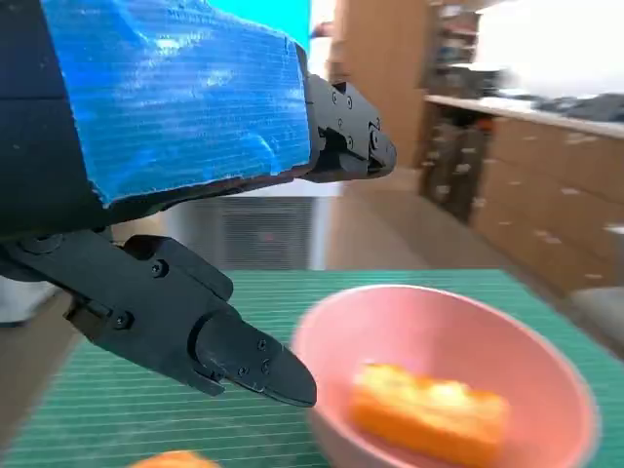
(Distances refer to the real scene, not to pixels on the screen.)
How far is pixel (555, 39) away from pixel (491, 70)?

1.6 ft.

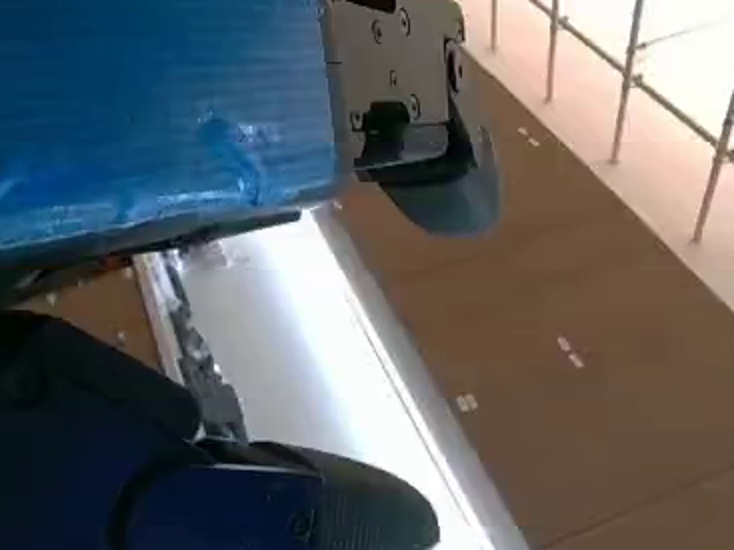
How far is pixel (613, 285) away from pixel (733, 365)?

1.4 ft.

